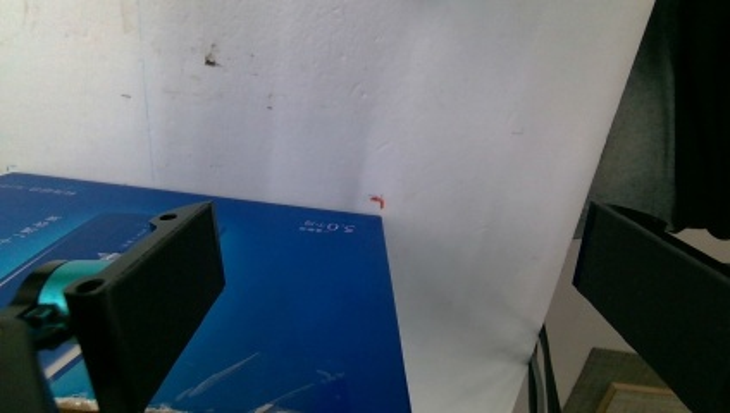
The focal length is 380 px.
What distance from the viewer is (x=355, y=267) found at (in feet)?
0.626

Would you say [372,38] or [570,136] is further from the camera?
[570,136]

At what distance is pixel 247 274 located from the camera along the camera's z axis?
0.570 feet

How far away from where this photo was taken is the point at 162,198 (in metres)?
0.235

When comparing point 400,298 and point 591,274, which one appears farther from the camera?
point 400,298

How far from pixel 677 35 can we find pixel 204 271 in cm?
43.7

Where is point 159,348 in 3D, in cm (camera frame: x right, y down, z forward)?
(-3.9, 2.7, 7.0)

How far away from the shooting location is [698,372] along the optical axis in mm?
66

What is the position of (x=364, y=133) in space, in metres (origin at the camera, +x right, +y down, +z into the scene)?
(-0.001, -0.047, 0.240)

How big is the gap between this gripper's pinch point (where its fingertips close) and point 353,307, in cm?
6.1

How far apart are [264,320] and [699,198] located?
1.418 ft

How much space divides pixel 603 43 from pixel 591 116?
4.3cm

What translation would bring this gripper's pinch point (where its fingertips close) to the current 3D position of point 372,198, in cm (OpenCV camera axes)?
(-0.5, -1.3, 14.2)

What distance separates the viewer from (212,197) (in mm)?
251

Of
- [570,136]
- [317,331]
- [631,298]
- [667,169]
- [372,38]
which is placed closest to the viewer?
[631,298]

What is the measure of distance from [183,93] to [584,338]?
1.204 metres

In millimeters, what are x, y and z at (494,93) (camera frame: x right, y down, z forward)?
(81, -71, 234)

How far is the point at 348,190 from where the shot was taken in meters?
0.253

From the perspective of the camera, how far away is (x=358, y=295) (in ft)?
0.556

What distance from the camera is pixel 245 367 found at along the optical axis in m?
0.124

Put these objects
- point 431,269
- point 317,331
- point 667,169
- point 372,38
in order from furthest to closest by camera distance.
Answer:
point 667,169 > point 431,269 > point 372,38 > point 317,331

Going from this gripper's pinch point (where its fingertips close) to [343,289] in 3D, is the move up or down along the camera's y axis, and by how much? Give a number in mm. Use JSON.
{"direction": "down", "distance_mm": 31}

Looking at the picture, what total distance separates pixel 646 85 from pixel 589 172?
0.171m

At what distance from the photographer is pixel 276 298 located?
159 mm

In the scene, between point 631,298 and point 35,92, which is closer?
point 631,298

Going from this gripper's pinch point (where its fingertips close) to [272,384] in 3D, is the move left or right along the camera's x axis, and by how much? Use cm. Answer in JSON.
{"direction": "left", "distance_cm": 3.9}

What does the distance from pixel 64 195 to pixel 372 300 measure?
19.4 centimetres
